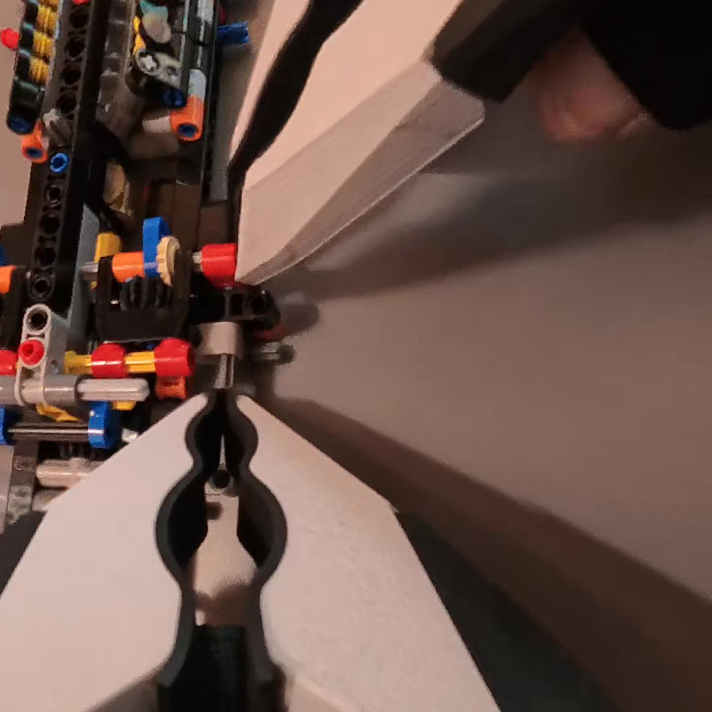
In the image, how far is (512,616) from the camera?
79 mm

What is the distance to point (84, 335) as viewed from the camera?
145mm

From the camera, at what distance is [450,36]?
3.53 inches

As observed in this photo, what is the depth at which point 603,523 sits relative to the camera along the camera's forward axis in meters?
0.135

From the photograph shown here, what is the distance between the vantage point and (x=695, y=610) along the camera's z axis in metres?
0.127

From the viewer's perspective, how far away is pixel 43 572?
0.235 ft

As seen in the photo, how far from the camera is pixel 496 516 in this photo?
0.137 metres

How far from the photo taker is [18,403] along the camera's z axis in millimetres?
128
